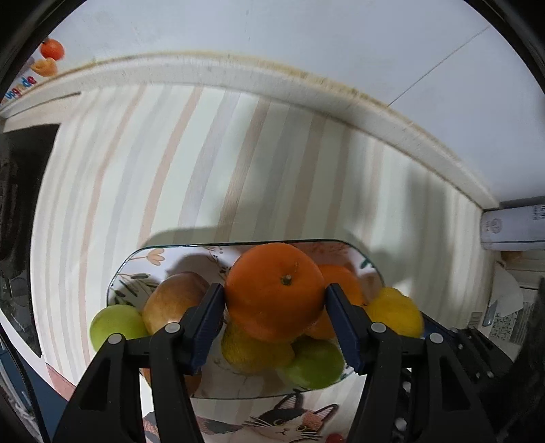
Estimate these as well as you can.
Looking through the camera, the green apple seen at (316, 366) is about 14.4 cm away.
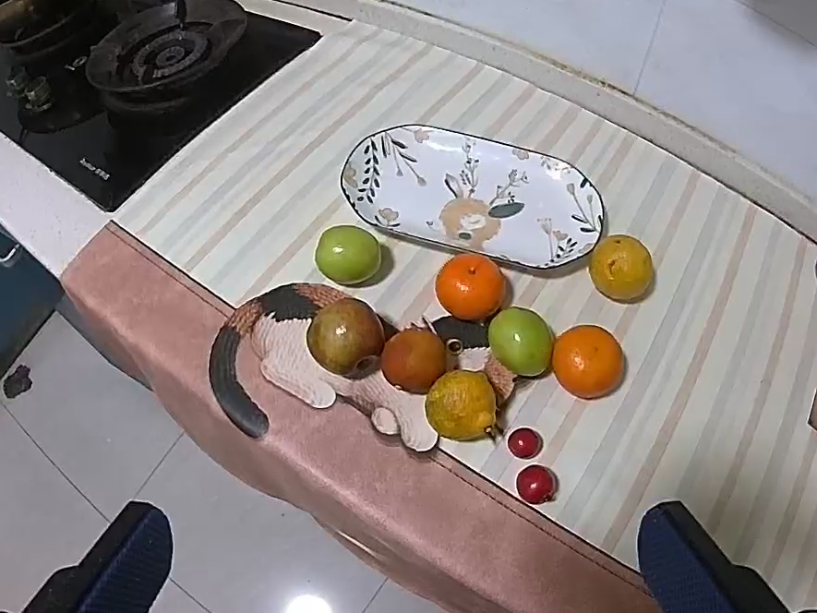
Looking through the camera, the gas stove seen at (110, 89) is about 64.1 cm away.
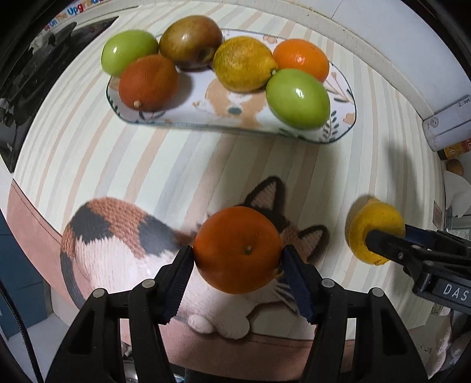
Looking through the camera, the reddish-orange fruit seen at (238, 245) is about 10.5 cm away.
